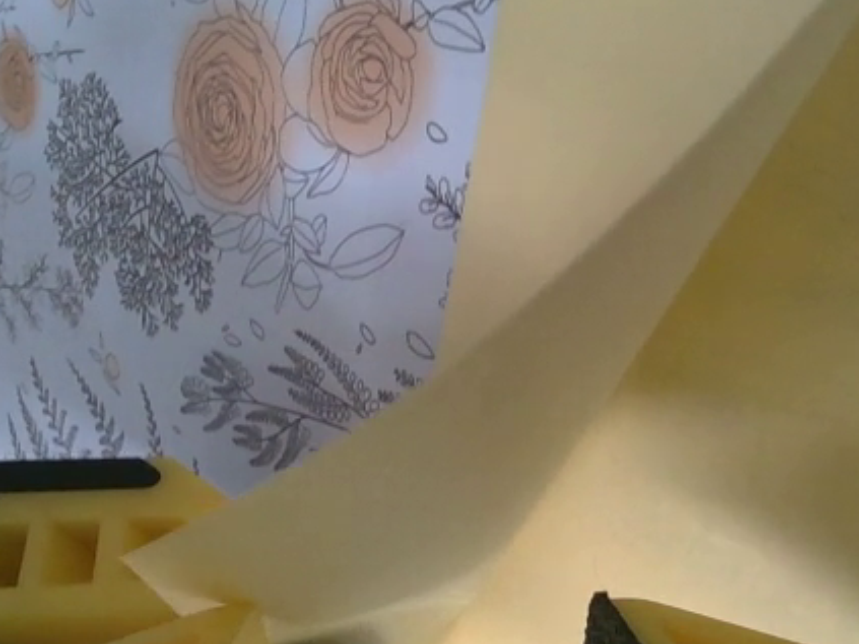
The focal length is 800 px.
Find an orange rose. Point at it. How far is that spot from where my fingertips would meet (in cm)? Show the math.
Where the fingertips would meet: at (432, 638), depth ≈ 9.3 cm
Orange rose: at (228, 104), depth ≈ 16.7 cm
Ahead = object depth − fingertip depth = 16.7 − 9.3 = 7.4 cm
Right of the fingertips ≈ -4.2 cm
Down from the fingertips ≈ -8.5 cm
Distance = √(ahead² + right² + down²) = √(7.4² + (-4.2)² + (-8.5)²) = 12.0 cm
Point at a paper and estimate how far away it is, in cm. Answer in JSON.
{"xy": [124, 118], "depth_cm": 19.6}
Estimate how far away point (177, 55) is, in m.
0.176
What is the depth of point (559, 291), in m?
0.118
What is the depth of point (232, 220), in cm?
17.3
